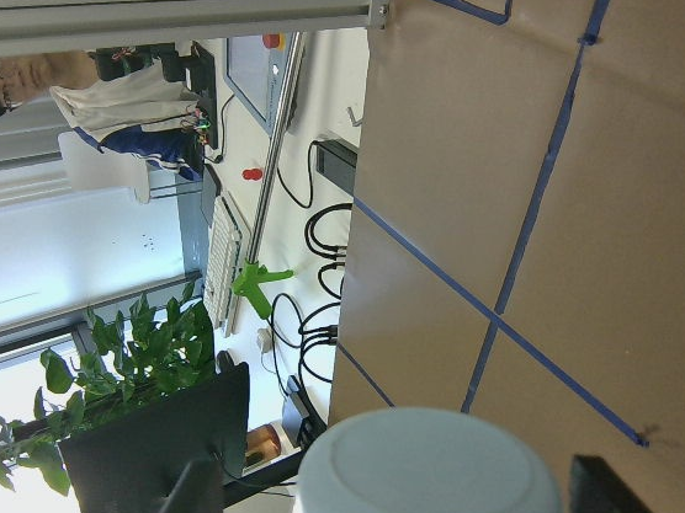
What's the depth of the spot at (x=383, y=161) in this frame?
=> It's 61.4 centimeters away.
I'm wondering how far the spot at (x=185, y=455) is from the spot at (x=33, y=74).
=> About 90.7 centimeters.
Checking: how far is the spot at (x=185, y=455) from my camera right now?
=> 103.4 centimeters or so.
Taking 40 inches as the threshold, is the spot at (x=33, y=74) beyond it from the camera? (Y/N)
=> Y
